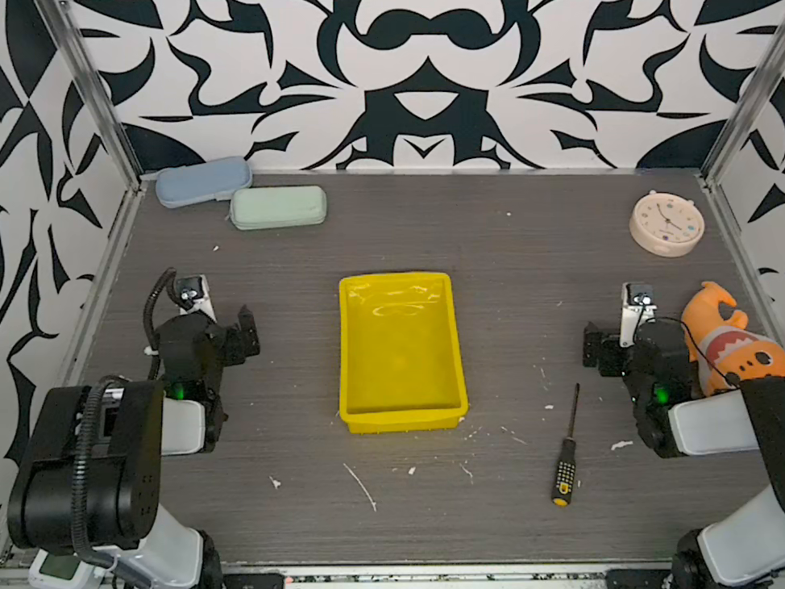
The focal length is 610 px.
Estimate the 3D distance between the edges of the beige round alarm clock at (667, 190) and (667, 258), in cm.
14.0
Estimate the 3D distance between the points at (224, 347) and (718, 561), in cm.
65.1
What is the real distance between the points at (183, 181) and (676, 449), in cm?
95.4
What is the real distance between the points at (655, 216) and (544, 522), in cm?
59.7
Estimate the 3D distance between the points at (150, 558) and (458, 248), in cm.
71.1
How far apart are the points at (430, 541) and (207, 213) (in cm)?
70.4
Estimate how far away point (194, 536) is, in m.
0.656
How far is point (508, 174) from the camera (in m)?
1.269
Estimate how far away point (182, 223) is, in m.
1.188
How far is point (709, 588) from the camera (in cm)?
65.0
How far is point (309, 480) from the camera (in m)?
0.858
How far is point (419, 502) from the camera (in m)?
0.841
